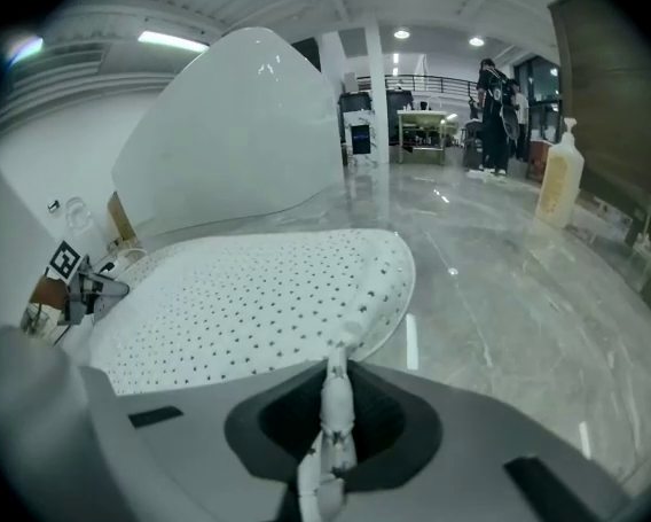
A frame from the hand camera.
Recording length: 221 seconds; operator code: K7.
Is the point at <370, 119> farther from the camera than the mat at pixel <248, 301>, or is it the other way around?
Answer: The point at <370, 119>
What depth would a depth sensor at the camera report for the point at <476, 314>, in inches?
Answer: 4.5 inches
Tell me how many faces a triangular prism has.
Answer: A triangular prism has five faces.
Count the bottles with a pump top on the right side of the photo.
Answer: One
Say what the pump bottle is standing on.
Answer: The pump bottle is standing on a shiny grey surface.
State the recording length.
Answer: 221 seconds
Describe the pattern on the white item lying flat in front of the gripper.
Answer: It is covered with small, dark, star-like marks.
